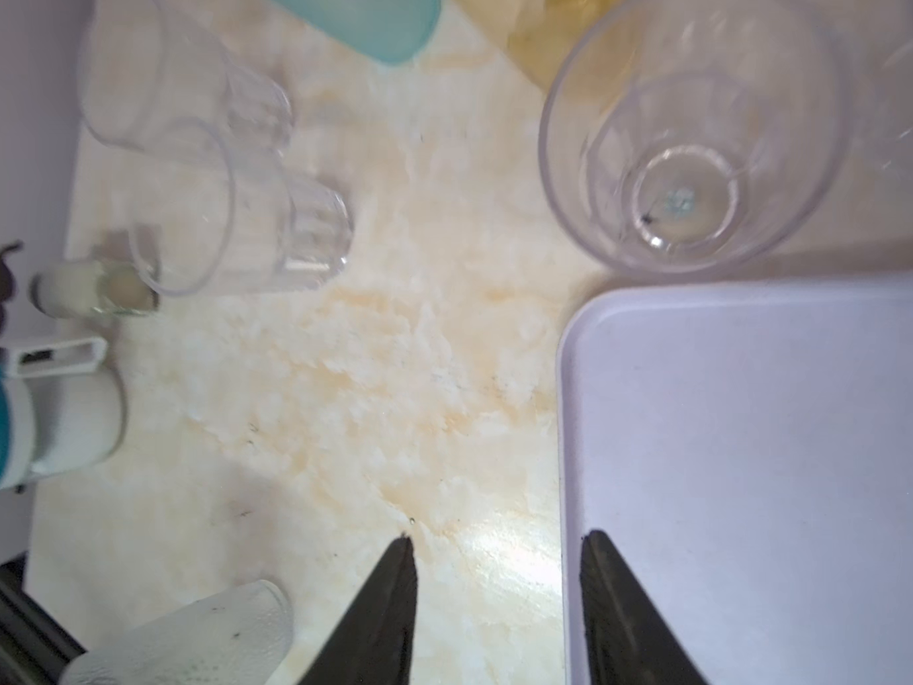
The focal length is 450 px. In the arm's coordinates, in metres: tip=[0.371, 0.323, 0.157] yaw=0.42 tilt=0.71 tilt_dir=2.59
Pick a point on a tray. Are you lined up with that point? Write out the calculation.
Tray: pixel (856, 462)
Where the gripper would land if it went straight down: (612, 440)
Error right in the image ≈ 0.096 m
Error up in the image ≈ 0.000 m
Image right, in the arm's axes = (cos(yaw), sin(yaw)) = (cos(0.42), sin(0.42)) = (0.913, 0.408)
Image up, in the arm's axes = (-sin(yaw), cos(yaw)) = (-0.408, 0.913)
Move = error right * image right + error up * image up = 0.096 * (0.913, 0.408) + 0.000 * (-0.408, 0.913) = (0.088, 0.039) m
New position = tip + move = (0.371, 0.323) + (0.088, 0.039) = (0.459, 0.362) m
Distance to move = sqrt(0.088^2 + 0.039^2) = 0.096 m
Lined up (within 0.02 m)? 0.096 >= 0.02, so no
